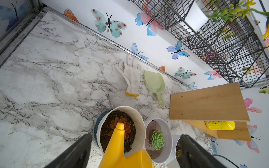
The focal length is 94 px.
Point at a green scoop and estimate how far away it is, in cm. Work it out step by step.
Location: (155, 84)
Opposite edges: (149, 71), (164, 104)
Span in the image = sqrt((164 - 149)^2 + (104 - 71)^2) = 36 px
Physical span ≈ 19.9 cm
Distance from the camera = focal length * physical span / span in the image = 94 * 19.9 / 36 = 52.0 cm
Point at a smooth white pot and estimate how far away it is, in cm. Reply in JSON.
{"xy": [167, 130], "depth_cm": 36.5}
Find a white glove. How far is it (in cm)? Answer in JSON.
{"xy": [131, 76], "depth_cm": 46.9}
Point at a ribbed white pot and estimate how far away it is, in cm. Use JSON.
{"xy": [139, 120], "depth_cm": 30.8}
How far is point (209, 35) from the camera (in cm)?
38.4
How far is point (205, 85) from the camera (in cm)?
77.1
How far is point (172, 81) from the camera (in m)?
0.66
